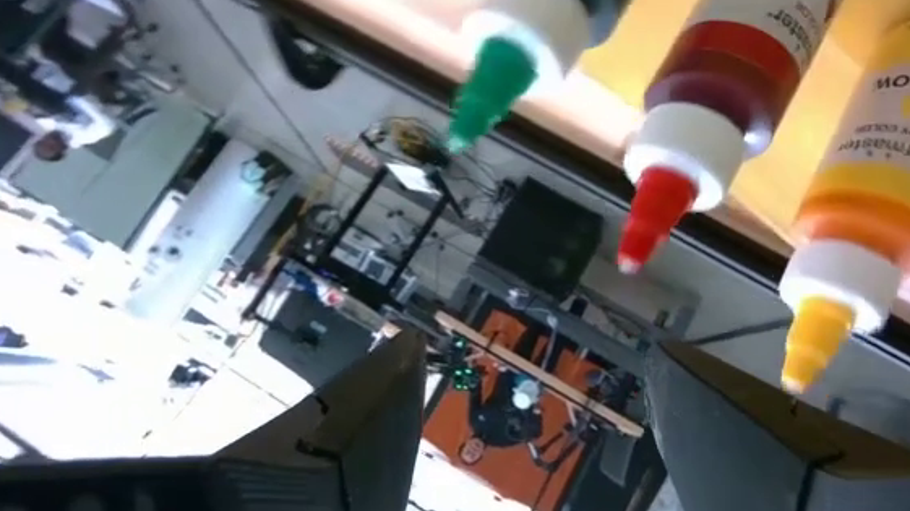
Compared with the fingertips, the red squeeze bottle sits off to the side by 0.044 m to the right.
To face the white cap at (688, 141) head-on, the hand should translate 0.036 m to the right and 0.040 m up.
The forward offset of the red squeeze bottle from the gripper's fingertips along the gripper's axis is 0.035 m.
